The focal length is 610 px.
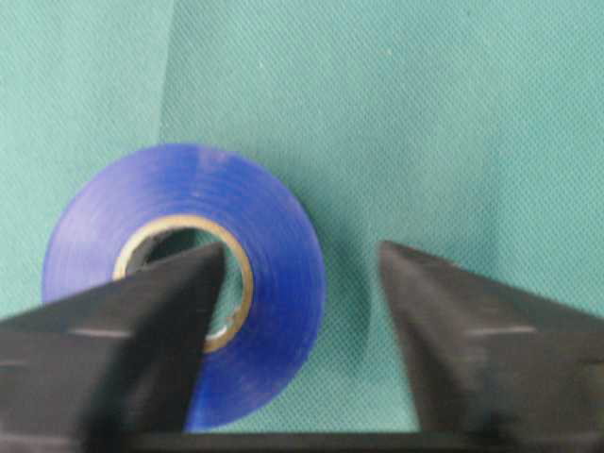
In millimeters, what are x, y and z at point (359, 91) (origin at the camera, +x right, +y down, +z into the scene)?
(18, -42, 178)

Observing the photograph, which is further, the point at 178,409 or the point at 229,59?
the point at 229,59

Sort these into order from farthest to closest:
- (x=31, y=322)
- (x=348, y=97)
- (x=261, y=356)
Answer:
(x=348, y=97)
(x=261, y=356)
(x=31, y=322)

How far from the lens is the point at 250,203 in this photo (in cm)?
15.9

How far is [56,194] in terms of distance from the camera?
0.180 m

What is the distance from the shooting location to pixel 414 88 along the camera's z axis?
0.581ft

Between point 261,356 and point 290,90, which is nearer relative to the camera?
point 261,356

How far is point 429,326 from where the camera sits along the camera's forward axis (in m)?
0.110

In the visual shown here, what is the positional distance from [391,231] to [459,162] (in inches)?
1.09

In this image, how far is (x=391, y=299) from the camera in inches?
5.50

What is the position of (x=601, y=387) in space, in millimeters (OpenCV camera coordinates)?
(38, 19, 78)

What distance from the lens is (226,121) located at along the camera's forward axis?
0.586ft

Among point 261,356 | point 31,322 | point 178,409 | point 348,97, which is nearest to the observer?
point 31,322

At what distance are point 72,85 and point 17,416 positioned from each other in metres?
0.126

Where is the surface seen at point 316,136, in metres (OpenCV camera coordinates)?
(0.005, -0.029, 0.178)

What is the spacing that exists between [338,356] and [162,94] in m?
0.092

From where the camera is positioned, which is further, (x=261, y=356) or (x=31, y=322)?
(x=261, y=356)

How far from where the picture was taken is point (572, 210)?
174 mm

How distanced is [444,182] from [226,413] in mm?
88

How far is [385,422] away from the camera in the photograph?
175 millimetres

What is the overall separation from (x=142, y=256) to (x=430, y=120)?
9.0cm

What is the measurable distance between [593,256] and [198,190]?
11.2cm

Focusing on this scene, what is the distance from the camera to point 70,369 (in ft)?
0.263
